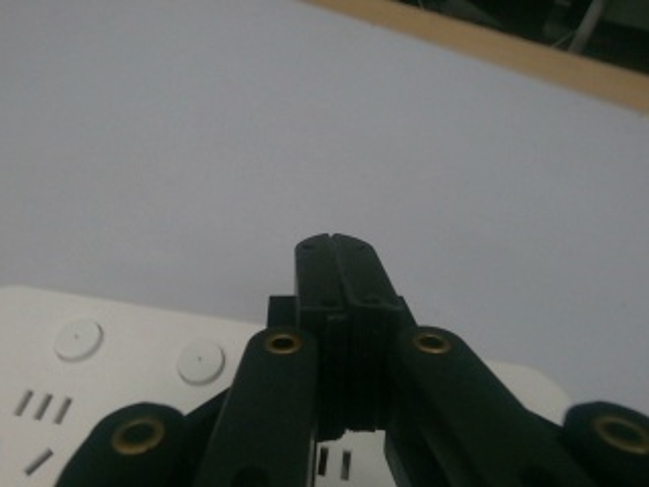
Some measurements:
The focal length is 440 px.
Would the power strip get closer to the centre if the camera's view shifted left?
=> yes
To slide the round button @ (80, 339) away from the centre of the photo, which side of it should I push, right or left?
=> right
